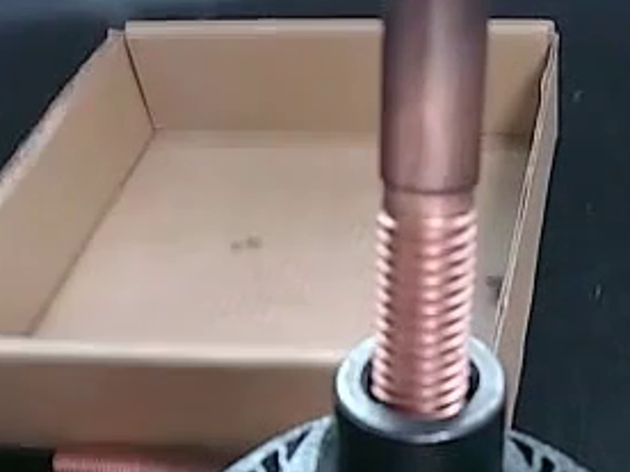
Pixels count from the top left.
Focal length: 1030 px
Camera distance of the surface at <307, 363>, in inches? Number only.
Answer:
10
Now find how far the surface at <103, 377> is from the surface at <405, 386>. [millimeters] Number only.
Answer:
167
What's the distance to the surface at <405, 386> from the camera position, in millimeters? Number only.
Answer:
107
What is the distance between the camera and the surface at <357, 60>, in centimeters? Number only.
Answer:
37
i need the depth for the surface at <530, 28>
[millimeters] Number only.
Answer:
342
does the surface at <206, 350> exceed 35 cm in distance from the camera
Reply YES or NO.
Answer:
NO
